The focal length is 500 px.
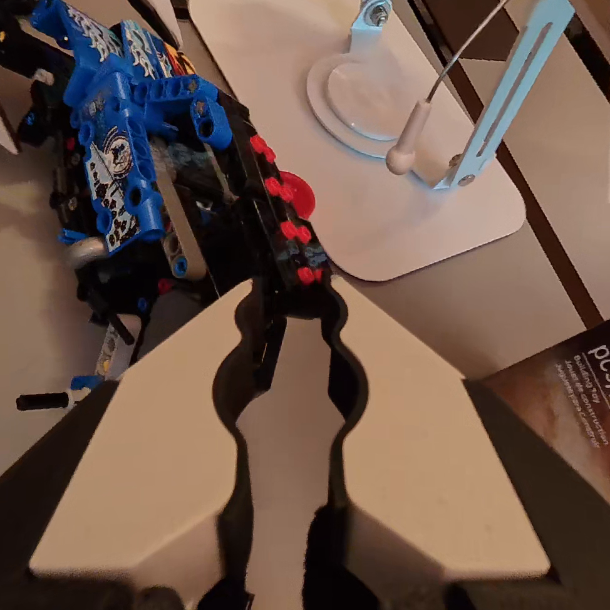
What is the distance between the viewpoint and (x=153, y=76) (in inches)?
7.35

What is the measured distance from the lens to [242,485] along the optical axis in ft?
0.238

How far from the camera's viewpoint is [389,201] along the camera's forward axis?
31.0 cm

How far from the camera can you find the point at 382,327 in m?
0.109

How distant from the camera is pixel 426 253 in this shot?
0.992ft

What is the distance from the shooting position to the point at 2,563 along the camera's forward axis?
0.198ft

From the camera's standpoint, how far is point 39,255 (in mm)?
221

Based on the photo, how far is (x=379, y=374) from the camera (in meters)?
0.095

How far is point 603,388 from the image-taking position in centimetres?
16.5
